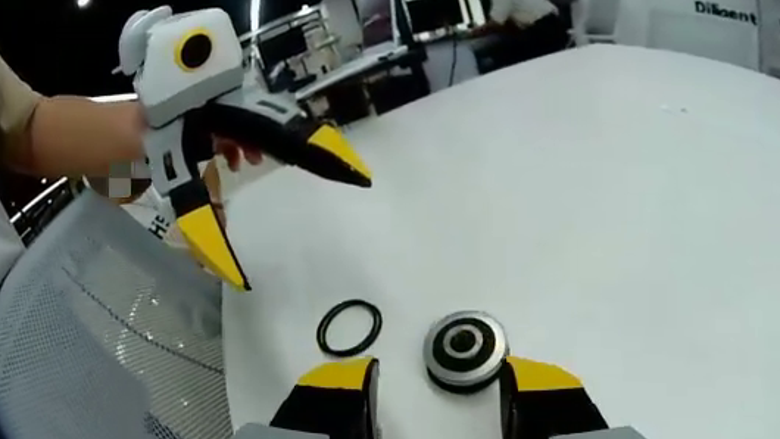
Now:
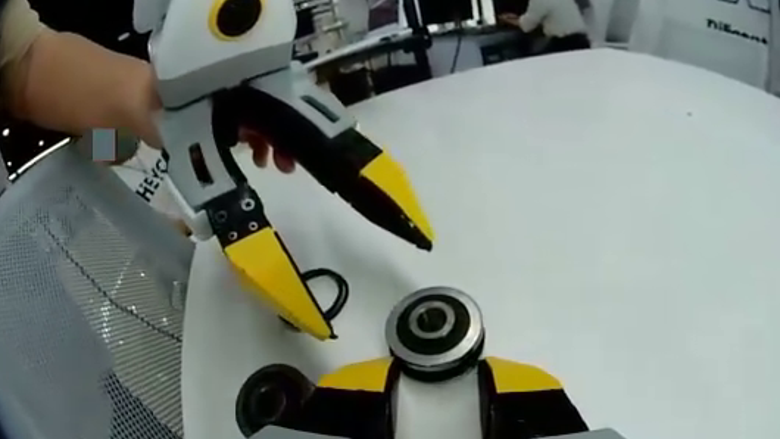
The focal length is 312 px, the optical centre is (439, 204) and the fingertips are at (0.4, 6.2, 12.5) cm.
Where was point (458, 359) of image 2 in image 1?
[487, 374]
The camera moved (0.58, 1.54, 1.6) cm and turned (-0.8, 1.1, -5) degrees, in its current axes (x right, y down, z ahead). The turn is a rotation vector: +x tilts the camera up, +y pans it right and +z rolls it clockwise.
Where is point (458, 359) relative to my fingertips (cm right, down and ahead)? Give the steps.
Same point in image 1: (487, 374)
Lens distortion: too large to triangulate
Estimated depth: about 11.2 cm
Right of the camera: about 0.7 cm
Down from the camera: about 6.1 cm
From the fingertips = (right, down, depth) - fingertips = (0.7, 6.1, 11.2) - (0.4, 6.2, 12.5) = (0.3, -0.1, -1.3) cm
Would the fingertips close on that exact spot? yes
